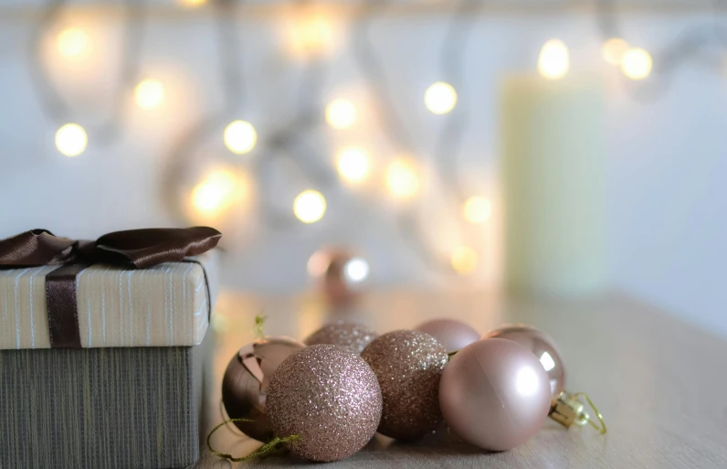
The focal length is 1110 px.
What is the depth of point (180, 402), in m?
0.52
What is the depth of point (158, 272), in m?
0.52
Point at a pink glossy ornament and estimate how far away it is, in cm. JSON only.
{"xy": [494, 394], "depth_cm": 53.1}
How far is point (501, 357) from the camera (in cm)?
53.9
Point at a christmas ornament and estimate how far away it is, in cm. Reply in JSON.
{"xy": [324, 402], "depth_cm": 51.7}
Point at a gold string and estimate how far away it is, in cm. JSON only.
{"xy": [254, 453], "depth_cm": 52.2}
